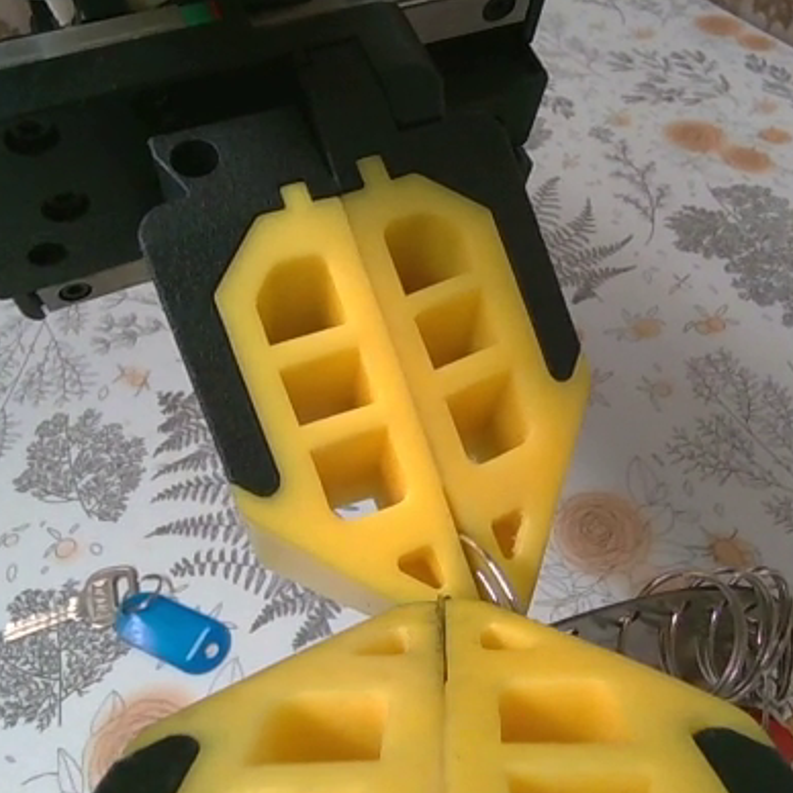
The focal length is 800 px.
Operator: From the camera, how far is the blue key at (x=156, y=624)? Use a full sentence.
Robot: From where the picture was taken, the blue key at (x=156, y=624) is about 311 mm away.
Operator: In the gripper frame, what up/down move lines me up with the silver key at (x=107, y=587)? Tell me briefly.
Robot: Shift 160 mm down.
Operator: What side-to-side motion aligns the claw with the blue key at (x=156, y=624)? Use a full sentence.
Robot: Lining my fingers up with the blue key at (x=156, y=624) takes a sideways move of 108 mm left.
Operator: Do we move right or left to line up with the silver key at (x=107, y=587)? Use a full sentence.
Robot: Horizontally, the silver key at (x=107, y=587) is offset from the gripper to the left.
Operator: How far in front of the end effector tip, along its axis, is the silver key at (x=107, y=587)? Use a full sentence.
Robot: Along the gripper's pointing direction, the silver key at (x=107, y=587) lies ahead of the fingertips by 184 mm.
